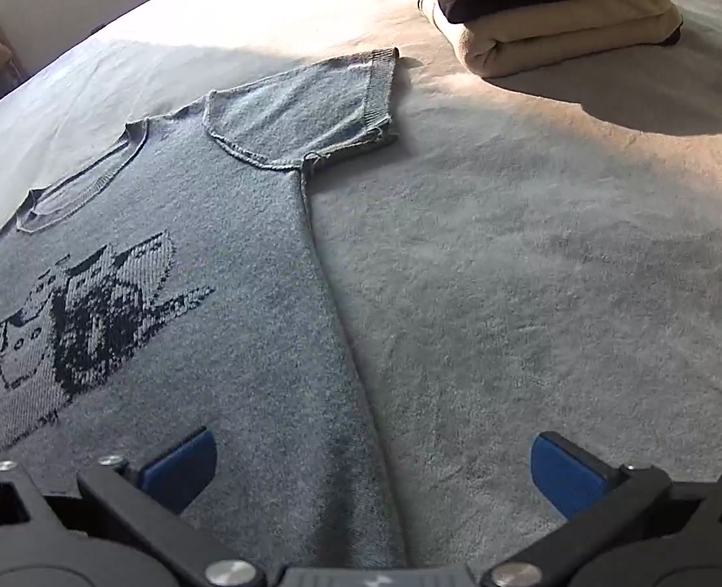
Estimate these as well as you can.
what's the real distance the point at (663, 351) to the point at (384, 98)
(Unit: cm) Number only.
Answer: 26.5
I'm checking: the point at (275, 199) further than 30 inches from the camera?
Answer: Nope
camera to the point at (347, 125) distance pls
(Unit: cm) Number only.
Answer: 33.5
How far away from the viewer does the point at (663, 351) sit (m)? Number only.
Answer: 0.174
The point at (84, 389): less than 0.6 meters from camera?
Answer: Yep
